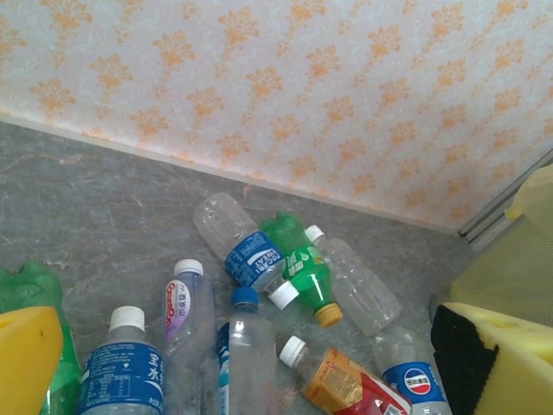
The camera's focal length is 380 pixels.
<question>Alignment check: must the green bottle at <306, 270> move left or right in the picture to be in line with the fixed gripper?</question>
<answer>left</answer>
<question>The green bottle: which way does the white cap at <129, 315> have to move to get there, right or left?</question>
<answer>right</answer>
<question>On which side of the blue label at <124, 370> do the gripper's jaws appear in the photo, left or right?</question>
<answer>right</answer>
<question>to bring the blue label to the green bottle, closer to camera or farther from camera?</question>
<answer>farther</answer>
<question>quick one: in the image, would the green bottle go down or up to get to the blue label?</question>
<answer>down</answer>
<question>Would the gripper fingertips overshoot the white cap at <129, 315> given a forward move of 40 centimeters? Yes or no?</question>
<answer>Yes.</answer>
